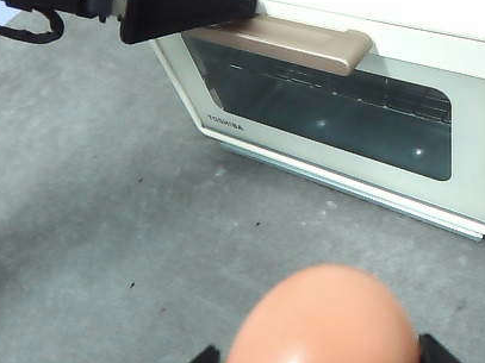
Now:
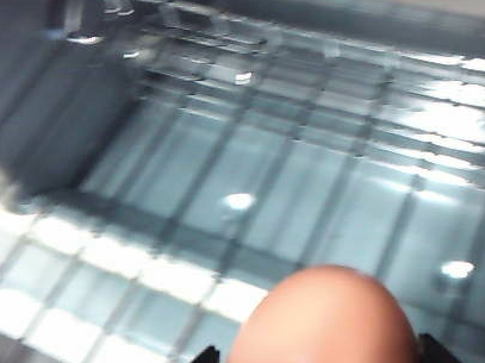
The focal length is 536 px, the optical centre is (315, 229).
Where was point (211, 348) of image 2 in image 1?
on the gripper
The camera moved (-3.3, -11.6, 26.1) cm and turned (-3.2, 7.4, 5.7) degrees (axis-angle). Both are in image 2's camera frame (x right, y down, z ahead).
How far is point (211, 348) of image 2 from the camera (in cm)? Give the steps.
In image 1: it moves with the camera, so can't triangulate
Estimated depth ≈ 11.9 cm
